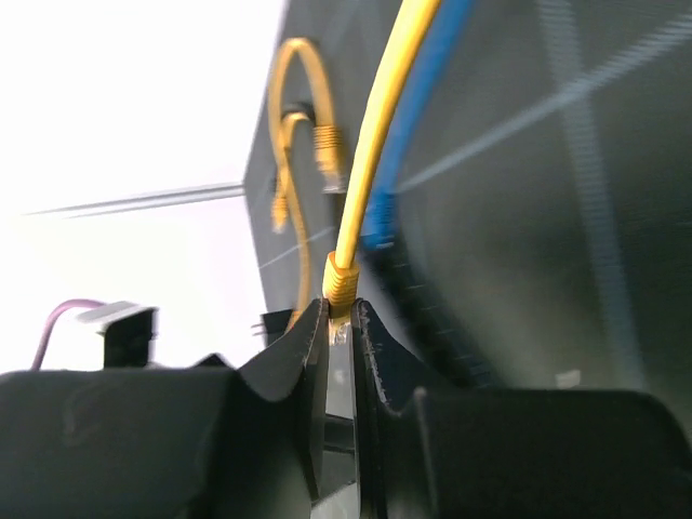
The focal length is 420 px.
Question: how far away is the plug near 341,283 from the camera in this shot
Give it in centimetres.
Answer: 12.9

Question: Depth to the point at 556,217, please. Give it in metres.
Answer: 0.123

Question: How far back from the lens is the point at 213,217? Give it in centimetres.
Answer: 94.7

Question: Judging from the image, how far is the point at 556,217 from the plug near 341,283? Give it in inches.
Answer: 2.6

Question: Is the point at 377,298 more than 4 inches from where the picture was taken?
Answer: yes

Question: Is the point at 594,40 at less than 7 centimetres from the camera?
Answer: no

